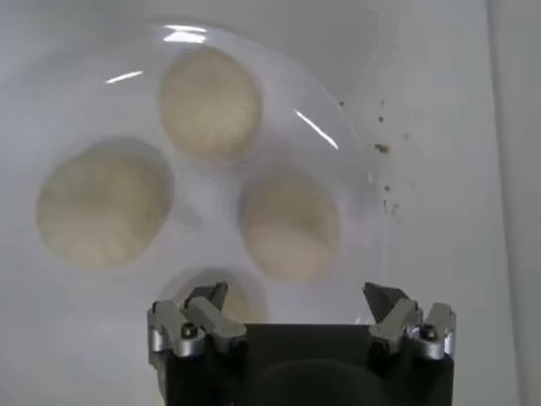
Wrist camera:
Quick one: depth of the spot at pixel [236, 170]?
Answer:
298 millimetres
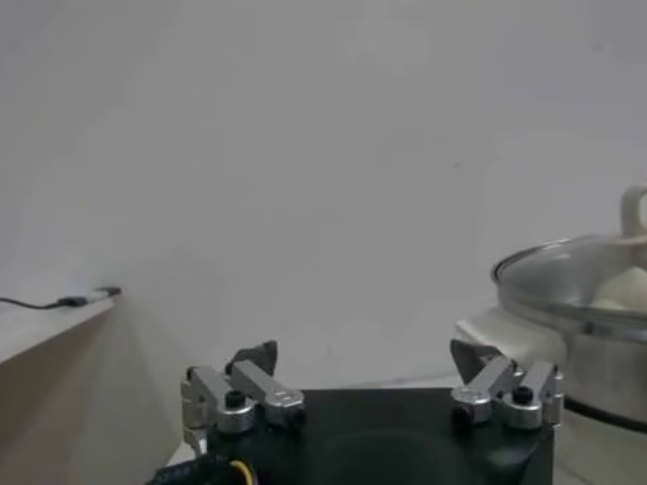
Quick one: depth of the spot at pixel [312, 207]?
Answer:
650 millimetres
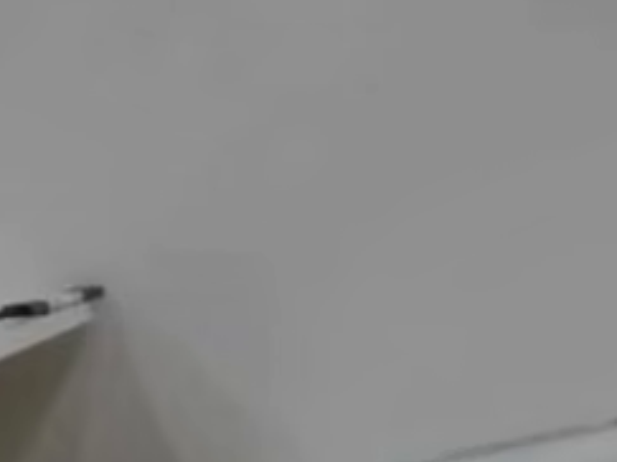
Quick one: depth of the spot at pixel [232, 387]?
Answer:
735 millimetres
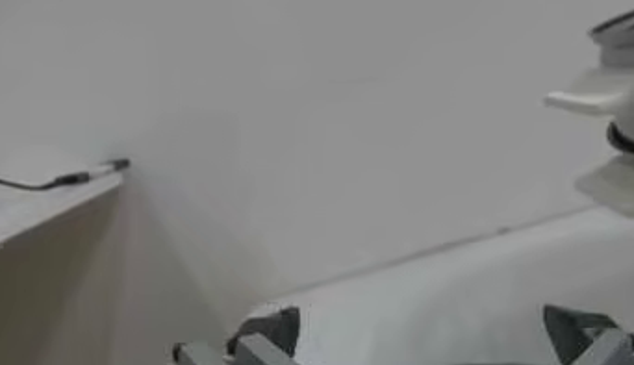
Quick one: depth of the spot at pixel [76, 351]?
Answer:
828 millimetres
